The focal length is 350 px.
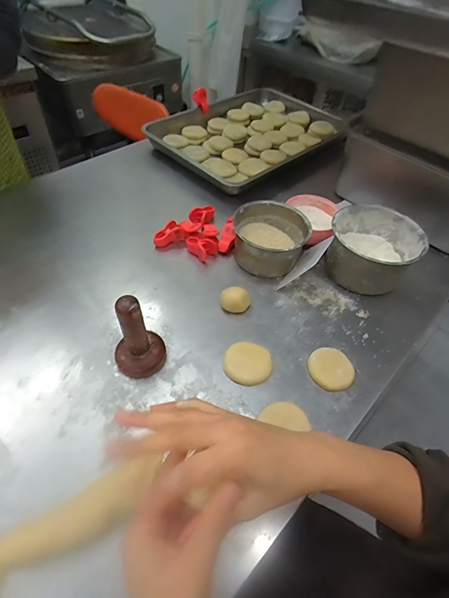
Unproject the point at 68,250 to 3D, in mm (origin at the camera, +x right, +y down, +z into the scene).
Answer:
(-287, -90, 636)

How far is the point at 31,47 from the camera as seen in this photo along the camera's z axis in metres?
1.420

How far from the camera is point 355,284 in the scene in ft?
1.983

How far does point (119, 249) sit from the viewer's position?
2.147 ft

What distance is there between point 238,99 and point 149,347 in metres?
0.856

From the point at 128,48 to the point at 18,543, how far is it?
169.5 centimetres

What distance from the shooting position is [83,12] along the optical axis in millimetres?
1575

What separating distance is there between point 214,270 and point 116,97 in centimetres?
72.8

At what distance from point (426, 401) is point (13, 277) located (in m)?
1.585

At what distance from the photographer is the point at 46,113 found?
1618 mm

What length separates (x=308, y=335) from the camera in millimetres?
538

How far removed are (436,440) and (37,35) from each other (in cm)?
232.5

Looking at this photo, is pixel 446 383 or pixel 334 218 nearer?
pixel 334 218

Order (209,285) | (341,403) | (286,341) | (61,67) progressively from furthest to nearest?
(61,67) > (209,285) > (286,341) > (341,403)

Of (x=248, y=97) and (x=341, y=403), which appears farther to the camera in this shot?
(x=248, y=97)

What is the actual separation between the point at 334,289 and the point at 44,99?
1.631m

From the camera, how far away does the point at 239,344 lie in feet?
1.655

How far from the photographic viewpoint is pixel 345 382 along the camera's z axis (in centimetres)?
48.5

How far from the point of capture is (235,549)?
13.79 inches

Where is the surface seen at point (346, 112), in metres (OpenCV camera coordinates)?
(0.626, -0.952, 1.768)

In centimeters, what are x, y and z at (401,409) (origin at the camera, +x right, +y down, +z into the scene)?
(76.3, 47.5, 148.7)

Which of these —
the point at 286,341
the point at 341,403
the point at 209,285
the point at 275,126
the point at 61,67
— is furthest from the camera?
the point at 61,67
